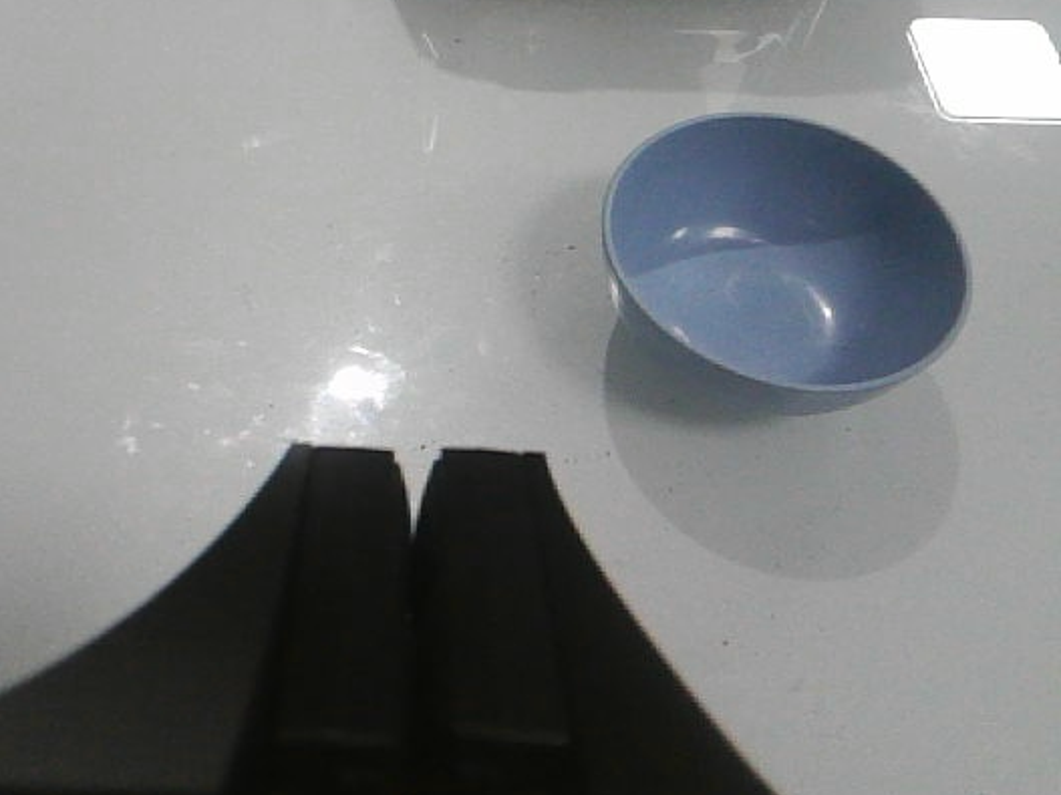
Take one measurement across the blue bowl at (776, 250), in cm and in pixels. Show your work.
Physical size ≈ 13.5 cm
Edges: (625, 161), (938, 352)
Size in the image = √((938 − 625)² + (352 − 161)²) = 367 px
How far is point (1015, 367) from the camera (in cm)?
41.1
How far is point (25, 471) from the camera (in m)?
0.38
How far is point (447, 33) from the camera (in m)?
0.53
